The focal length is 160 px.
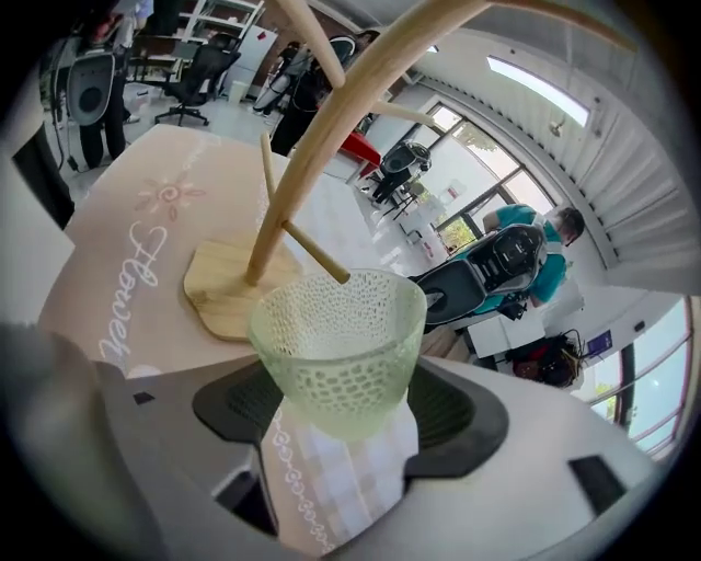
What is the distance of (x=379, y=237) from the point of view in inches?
90.16

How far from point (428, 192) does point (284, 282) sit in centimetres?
379.1

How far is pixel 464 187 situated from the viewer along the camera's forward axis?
225.5cm

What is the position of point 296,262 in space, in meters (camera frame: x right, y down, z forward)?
(-0.079, -0.022, 0.247)

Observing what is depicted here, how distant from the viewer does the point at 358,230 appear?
424 millimetres

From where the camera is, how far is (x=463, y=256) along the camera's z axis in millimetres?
861

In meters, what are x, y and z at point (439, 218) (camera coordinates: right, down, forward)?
(1.842, -1.173, 2.991)

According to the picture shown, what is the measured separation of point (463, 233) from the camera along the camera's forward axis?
276.7 centimetres

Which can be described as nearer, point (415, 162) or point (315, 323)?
point (315, 323)

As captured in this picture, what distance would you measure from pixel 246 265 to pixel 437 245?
313.7 centimetres

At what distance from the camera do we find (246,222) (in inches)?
9.18

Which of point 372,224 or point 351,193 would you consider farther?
point 372,224

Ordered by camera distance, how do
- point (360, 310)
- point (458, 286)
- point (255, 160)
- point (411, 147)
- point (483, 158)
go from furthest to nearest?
point (483, 158), point (411, 147), point (458, 286), point (255, 160), point (360, 310)

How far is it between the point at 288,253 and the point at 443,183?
382.7 centimetres

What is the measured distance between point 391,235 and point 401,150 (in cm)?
131.9

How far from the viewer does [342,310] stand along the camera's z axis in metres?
0.100

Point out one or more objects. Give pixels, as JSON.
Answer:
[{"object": "pale-green dimpled glass cup", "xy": [337, 341]}]

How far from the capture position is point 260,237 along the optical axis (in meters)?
0.130
